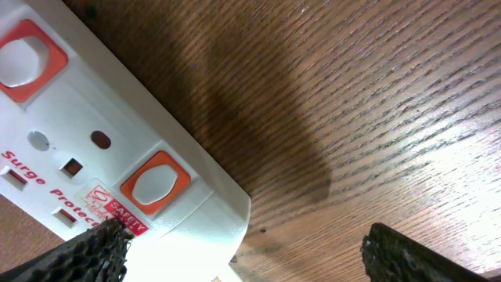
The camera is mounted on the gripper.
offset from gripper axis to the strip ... 5 cm to the left, 3 cm up.
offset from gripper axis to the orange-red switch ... 3 cm to the left, 2 cm up.
